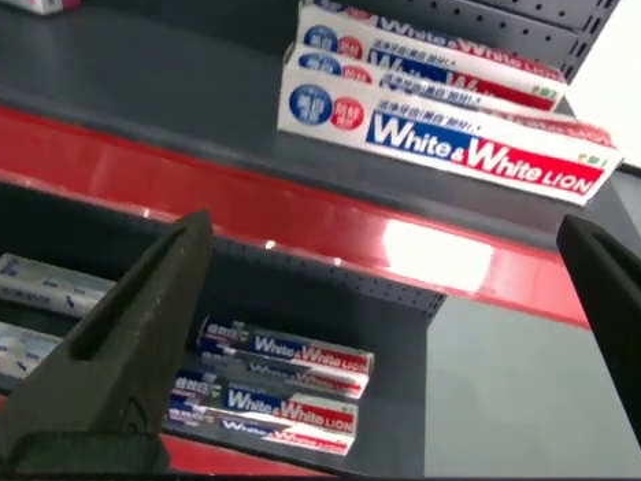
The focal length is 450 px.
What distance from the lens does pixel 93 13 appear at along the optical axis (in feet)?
1.216

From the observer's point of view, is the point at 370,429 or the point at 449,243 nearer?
the point at 449,243

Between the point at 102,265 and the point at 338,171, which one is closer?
the point at 338,171

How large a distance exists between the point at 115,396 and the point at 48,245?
753 mm

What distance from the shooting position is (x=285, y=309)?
69.3 cm

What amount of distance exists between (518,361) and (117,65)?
1409mm

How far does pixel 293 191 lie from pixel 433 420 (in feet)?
3.828

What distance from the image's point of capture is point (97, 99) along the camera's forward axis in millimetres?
279

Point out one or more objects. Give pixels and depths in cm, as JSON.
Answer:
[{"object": "red-white-blue boxes", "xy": [448, 132], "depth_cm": 27.2}]

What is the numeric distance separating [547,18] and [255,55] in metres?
0.294

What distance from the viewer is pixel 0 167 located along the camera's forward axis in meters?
0.270

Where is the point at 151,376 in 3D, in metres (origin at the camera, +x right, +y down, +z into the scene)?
(-0.032, 0.026, 0.088)

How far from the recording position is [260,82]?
335 millimetres

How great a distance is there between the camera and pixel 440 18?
1.461ft

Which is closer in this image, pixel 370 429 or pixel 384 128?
pixel 384 128

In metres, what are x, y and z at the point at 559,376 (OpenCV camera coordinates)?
(0.763, 0.434, 1.361)

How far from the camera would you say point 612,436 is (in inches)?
49.40

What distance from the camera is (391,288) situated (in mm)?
722
